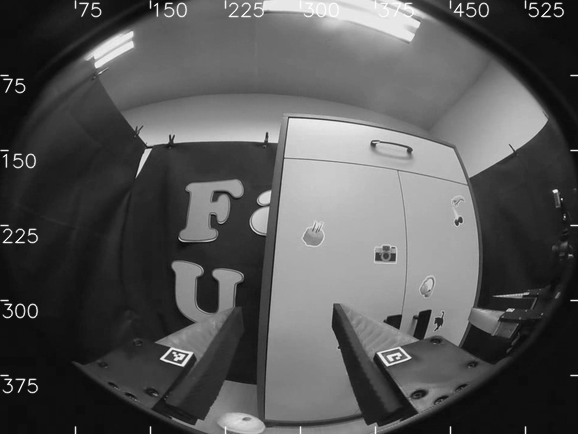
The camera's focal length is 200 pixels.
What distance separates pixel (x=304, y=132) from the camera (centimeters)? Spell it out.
Forty-three centimetres.
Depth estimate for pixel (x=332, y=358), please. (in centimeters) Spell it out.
Twenty-seven centimetres.
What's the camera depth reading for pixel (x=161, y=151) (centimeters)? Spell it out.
Eighty-seven centimetres.
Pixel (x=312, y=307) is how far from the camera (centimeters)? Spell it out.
Thirty centimetres.
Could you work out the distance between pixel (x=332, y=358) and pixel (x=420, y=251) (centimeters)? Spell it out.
Thirty centimetres.
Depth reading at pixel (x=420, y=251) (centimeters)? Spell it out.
Thirty-three centimetres.
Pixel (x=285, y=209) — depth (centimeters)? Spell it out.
Thirty-six centimetres.
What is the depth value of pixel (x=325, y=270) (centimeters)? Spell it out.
Thirty-two centimetres.
